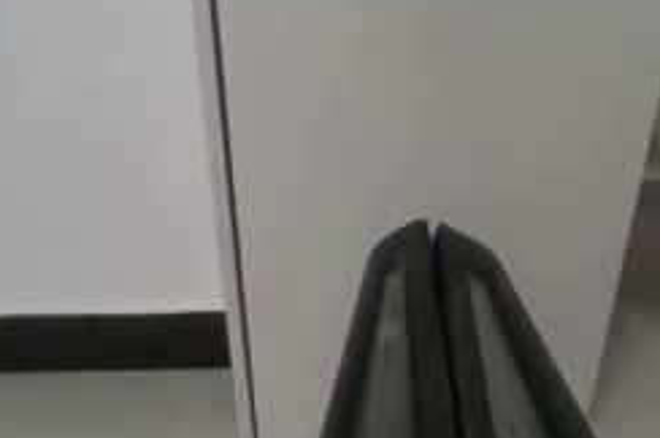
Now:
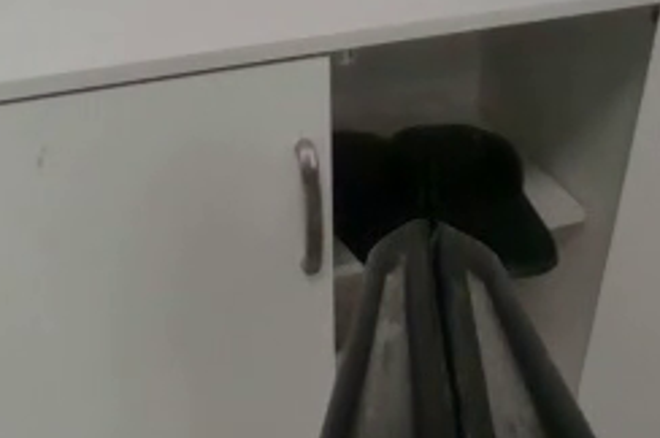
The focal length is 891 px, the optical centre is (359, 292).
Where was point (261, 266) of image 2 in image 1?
out of view
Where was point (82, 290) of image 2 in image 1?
out of view
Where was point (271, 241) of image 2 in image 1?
out of view
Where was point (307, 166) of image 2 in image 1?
out of view
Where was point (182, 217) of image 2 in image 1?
out of view
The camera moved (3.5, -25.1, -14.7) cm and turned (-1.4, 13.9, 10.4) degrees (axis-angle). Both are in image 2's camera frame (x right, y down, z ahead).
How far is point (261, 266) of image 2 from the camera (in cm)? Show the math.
Same point in image 1: out of view, so can't triangulate
Depth by eye ≈ 49.7 cm
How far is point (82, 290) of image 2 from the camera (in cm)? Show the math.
Same point in image 1: out of view, so can't triangulate
Depth by eye ≈ 45.9 cm
